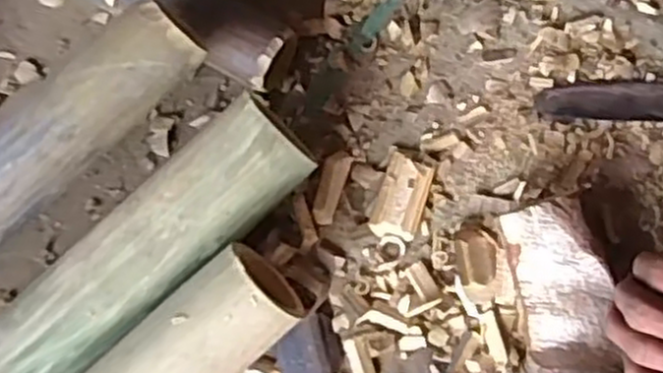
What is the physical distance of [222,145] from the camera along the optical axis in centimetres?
55.9

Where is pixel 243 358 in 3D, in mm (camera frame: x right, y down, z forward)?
(-55, 113, 554)

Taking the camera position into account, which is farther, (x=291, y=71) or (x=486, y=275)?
(x=291, y=71)

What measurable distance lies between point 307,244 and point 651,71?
31.1 cm

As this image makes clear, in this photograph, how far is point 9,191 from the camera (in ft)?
1.89

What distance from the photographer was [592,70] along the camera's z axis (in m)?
0.61

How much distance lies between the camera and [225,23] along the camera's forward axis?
63.4cm

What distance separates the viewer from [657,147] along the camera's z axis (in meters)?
0.59

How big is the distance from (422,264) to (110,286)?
22.0 centimetres

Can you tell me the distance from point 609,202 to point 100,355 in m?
0.38

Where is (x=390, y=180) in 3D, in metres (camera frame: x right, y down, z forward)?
(0.048, -0.005, 0.627)

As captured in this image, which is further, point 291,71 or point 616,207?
point 291,71

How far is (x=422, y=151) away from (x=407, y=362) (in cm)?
16.3

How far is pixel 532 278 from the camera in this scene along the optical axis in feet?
1.82

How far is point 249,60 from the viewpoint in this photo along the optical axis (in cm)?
62.2

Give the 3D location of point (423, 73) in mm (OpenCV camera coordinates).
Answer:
(76, -93, 638)

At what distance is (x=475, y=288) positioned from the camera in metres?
0.59

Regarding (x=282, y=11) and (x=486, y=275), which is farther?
(x=282, y=11)

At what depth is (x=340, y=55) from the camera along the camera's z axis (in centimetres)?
65.2

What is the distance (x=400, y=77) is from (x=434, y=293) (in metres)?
0.18

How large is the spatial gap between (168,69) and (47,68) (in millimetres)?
181
